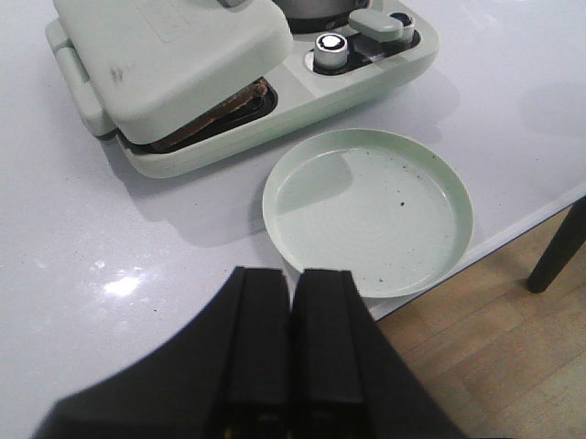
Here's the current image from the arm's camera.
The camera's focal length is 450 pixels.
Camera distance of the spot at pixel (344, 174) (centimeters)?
43.6 cm.

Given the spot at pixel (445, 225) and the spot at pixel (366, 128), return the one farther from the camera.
The spot at pixel (366, 128).

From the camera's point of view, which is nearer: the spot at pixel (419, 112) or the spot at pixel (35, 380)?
The spot at pixel (35, 380).

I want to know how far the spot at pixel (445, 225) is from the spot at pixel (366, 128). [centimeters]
14.1 cm.

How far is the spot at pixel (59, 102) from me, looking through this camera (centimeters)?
50.6 cm.

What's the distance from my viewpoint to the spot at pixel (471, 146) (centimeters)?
46.8 cm.

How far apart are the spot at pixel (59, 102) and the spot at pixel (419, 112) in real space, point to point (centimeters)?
40.2 cm.

